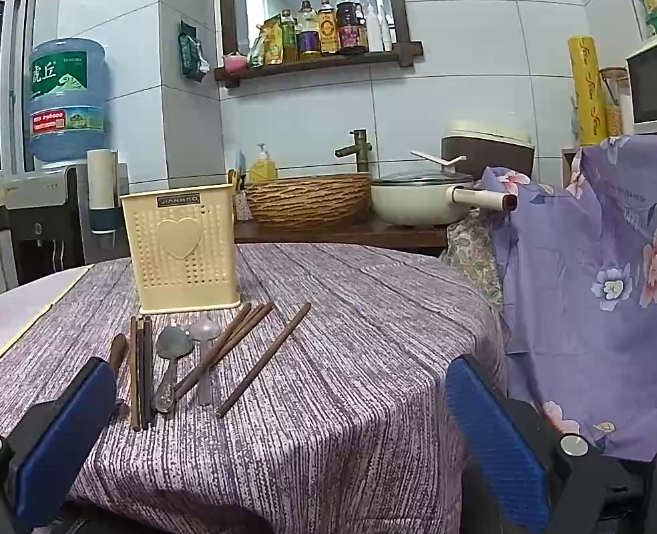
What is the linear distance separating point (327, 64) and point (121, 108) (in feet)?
2.302

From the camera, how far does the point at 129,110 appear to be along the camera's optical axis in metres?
1.108

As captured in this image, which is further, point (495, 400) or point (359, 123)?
point (359, 123)

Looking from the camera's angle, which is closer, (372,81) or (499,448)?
(499,448)

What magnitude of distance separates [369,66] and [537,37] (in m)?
0.641

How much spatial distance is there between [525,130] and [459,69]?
0.313 meters

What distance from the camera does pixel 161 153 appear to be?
1121 millimetres

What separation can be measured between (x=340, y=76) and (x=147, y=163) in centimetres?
72.9

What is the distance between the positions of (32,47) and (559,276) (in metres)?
1.744

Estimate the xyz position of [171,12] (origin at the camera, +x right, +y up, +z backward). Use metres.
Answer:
(-0.491, 0.826, -1.074)

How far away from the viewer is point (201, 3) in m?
1.255

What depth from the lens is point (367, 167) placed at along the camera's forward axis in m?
1.334

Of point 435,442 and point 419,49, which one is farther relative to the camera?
point 419,49

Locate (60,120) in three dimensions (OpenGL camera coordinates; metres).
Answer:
(-0.748, 0.410, -0.924)

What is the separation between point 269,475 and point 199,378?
0.416 ft

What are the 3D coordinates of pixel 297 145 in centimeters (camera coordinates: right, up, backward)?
(-10.7, 43.4, -142.9)

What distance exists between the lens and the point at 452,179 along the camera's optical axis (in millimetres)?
960

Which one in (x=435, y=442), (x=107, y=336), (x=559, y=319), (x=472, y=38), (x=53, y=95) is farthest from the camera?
(x=472, y=38)

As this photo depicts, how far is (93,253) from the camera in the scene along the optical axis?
100.5 centimetres

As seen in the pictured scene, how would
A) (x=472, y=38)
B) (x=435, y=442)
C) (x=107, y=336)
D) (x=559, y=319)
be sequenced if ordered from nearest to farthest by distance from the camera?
1. (x=435, y=442)
2. (x=107, y=336)
3. (x=559, y=319)
4. (x=472, y=38)

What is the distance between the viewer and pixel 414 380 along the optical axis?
1.002ft

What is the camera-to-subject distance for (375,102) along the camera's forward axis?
1.341m

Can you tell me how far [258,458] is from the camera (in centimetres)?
22.3
